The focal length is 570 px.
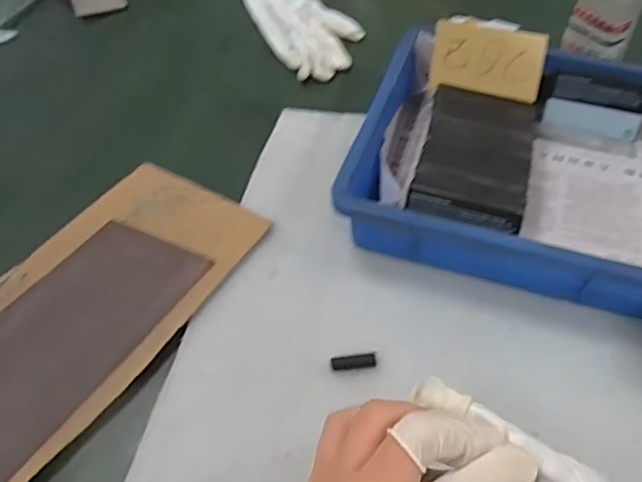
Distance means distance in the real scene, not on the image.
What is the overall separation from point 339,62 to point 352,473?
446 mm

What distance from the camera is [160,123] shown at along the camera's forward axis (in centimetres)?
53.9

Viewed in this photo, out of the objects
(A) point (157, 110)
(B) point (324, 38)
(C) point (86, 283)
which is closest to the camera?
(C) point (86, 283)

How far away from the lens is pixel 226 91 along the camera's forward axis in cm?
57.4

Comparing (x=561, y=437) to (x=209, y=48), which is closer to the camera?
(x=561, y=437)

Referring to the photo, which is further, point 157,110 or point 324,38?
point 324,38

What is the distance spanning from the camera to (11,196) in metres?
0.46

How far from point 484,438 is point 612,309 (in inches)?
7.87

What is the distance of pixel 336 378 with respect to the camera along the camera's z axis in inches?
15.00

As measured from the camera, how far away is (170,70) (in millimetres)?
587

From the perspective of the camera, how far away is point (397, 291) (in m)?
0.41

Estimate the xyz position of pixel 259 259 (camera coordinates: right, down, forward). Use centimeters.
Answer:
(-4.5, 1.3, 44.1)

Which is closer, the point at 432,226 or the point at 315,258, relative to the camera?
the point at 432,226

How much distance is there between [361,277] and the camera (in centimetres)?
42.0

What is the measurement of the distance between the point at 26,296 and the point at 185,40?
1.050 feet

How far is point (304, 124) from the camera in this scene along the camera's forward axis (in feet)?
1.76

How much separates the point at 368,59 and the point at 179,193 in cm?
26.5

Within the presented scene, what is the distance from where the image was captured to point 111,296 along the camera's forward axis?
420 millimetres

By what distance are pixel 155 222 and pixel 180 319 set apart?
0.09 metres

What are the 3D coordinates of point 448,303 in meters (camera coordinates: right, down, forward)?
(0.093, 0.044, 0.409)

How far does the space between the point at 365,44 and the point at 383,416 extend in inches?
19.10

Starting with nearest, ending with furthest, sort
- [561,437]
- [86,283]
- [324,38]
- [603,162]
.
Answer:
[561,437], [86,283], [603,162], [324,38]

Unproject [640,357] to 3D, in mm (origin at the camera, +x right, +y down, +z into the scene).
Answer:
(217, 79, 375)
